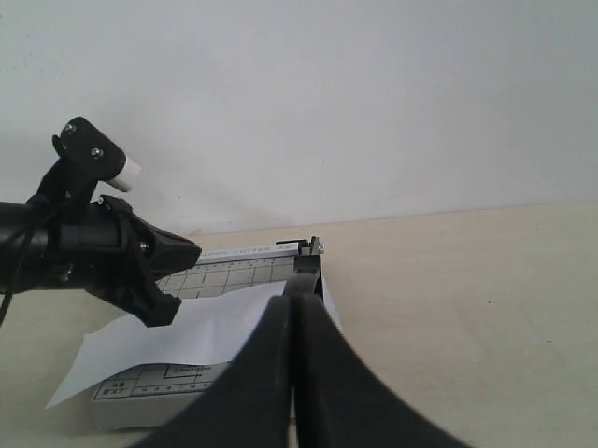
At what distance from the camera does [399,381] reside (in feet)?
1.32

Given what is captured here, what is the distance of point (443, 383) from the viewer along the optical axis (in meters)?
0.39

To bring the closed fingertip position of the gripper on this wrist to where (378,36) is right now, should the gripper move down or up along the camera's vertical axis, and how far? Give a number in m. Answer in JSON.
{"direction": "up", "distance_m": 0.238}

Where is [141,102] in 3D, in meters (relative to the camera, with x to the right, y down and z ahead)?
(-0.212, -0.133, 0.644)

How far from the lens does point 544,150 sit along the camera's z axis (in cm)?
63.4

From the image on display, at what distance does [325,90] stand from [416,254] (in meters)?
0.25

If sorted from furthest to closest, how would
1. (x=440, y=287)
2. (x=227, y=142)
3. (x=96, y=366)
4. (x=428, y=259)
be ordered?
(x=227, y=142) > (x=428, y=259) > (x=440, y=287) > (x=96, y=366)

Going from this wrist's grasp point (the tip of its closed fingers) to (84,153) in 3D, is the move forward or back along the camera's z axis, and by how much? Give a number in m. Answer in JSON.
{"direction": "forward", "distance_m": 0.194}

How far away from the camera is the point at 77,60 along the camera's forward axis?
0.63 metres

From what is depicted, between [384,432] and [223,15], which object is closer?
[384,432]

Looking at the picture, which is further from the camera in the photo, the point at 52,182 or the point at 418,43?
the point at 418,43

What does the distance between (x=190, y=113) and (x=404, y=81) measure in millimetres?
294

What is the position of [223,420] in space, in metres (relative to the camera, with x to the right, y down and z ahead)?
(-0.010, 0.031, 0.066)

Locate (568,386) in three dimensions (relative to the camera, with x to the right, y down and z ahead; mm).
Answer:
(221, 152, 375)

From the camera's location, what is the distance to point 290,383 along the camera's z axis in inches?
3.49

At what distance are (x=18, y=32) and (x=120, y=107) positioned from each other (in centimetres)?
15.8

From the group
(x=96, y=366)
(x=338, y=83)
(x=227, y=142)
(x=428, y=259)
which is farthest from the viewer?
(x=227, y=142)

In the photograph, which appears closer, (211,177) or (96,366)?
(96,366)

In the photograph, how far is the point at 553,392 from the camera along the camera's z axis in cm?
37.2

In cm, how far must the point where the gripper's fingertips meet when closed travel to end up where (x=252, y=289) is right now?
37.6

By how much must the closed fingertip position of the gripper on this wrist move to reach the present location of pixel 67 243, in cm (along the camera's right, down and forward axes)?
(-15.2, -0.4, 19.1)

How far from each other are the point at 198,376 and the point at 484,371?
0.24 metres

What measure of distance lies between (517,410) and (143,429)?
0.986 ft

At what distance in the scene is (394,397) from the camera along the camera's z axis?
7.4 cm

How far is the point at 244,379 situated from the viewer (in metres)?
0.08

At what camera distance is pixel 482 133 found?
63.0 cm

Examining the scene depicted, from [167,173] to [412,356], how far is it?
434mm
